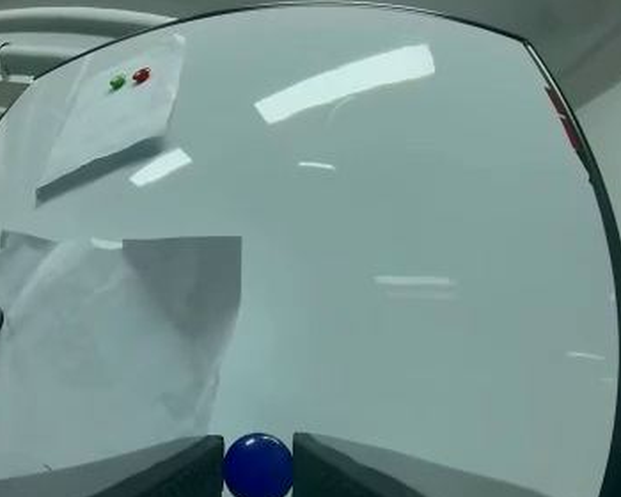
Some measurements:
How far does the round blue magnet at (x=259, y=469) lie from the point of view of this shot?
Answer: 0.082 metres
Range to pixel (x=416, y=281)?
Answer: 0.172 metres
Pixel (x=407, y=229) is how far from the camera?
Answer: 0.189 metres
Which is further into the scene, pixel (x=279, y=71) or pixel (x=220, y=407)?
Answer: Pixel (x=279, y=71)
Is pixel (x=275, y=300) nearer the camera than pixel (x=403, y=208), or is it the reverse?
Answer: Pixel (x=275, y=300)
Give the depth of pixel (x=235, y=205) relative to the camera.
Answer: 0.204 metres
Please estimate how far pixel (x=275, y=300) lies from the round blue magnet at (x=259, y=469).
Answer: 0.100 metres
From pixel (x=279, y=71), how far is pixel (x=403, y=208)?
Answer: 0.223 metres
